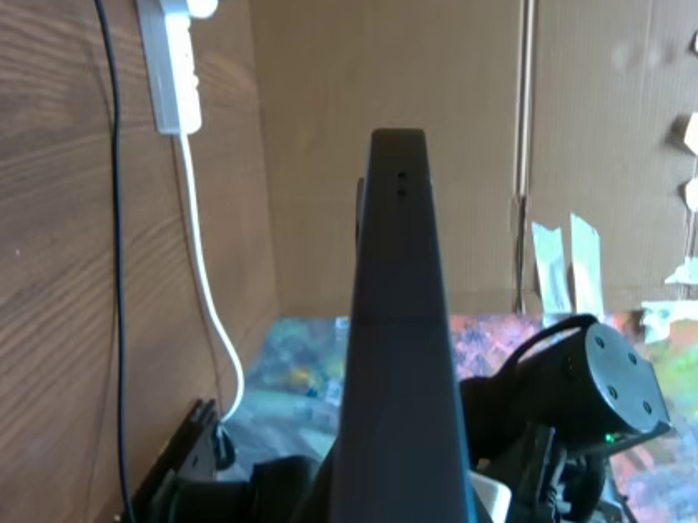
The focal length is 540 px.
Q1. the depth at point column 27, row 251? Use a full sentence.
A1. In this image, the depth of point column 27, row 251 is roughly 343 mm.

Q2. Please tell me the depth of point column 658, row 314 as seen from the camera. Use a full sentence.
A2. From the viewpoint of this photo, point column 658, row 314 is 960 mm away.

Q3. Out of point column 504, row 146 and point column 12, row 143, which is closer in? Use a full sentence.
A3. Of point column 504, row 146 and point column 12, row 143, the camera is closer to point column 12, row 143.

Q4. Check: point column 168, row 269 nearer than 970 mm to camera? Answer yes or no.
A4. yes

